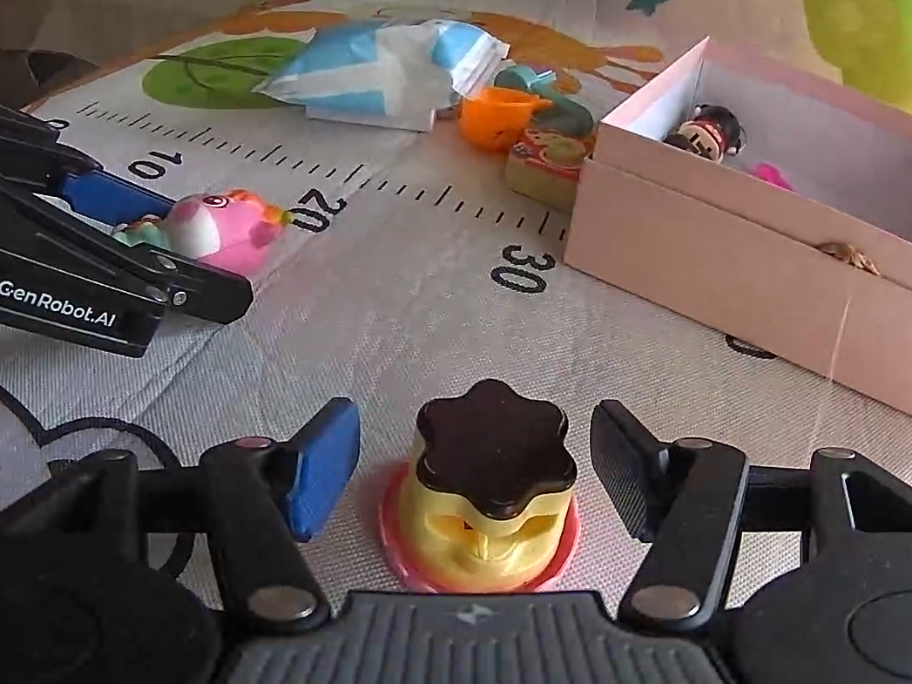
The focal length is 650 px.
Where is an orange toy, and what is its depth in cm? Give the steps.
Pixel: (496, 115)
Opposite edges: (470, 143), (515, 90)
Apparent size = sqrt((515 - 470)^2 + (143 - 90)^2) = 70 px
Real size ≈ 3.9 cm
Depth = focal length * real size / apparent size = 650 * 3.9 / 70 = 36.2 cm
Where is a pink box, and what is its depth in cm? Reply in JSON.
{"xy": [685, 233], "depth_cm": 24.0}
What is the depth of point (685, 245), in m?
0.24
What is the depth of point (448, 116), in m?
0.39
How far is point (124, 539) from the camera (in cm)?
6.3
